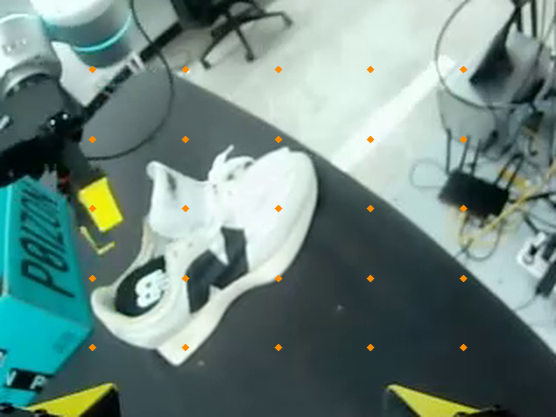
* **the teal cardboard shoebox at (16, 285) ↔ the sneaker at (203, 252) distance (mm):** 284
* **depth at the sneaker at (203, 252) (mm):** 357
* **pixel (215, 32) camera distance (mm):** 2472
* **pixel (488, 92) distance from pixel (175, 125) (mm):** 844
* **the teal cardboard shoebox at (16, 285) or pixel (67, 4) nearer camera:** pixel (67, 4)
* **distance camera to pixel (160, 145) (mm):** 664
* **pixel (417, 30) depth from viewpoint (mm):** 1717
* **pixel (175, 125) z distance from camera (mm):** 678
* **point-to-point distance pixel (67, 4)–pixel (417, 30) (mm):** 1844
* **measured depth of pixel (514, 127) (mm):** 896
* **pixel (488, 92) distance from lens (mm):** 906
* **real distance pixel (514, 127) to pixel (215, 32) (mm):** 2191
